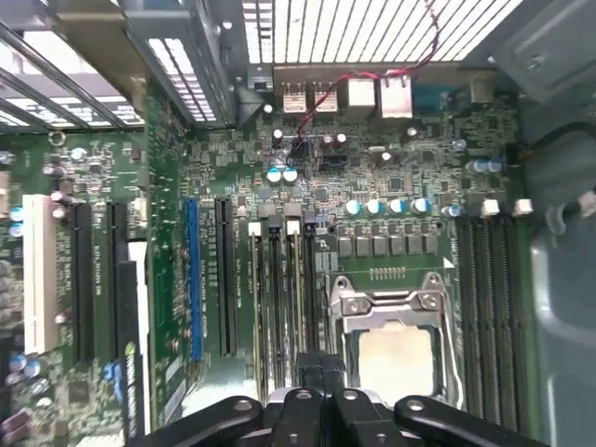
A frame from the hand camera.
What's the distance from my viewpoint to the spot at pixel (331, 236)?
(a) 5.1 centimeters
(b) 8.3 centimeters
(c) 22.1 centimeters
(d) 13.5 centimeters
(c)

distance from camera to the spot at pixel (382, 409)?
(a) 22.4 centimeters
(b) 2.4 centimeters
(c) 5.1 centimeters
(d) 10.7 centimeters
(d)

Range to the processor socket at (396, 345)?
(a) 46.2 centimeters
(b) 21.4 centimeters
(b)

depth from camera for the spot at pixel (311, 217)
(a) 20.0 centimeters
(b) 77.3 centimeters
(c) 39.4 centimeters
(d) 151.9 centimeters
(a)

